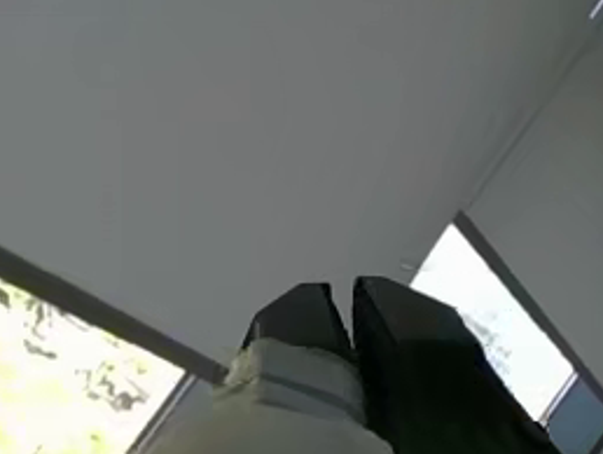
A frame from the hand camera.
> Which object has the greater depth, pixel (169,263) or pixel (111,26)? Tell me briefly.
In this photo, of pixel (169,263) and pixel (111,26), the more distant one is pixel (169,263).
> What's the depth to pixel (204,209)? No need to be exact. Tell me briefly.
The depth of pixel (204,209) is 105 cm.
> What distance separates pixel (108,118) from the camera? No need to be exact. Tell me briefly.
The camera is separated from pixel (108,118) by 91 cm.
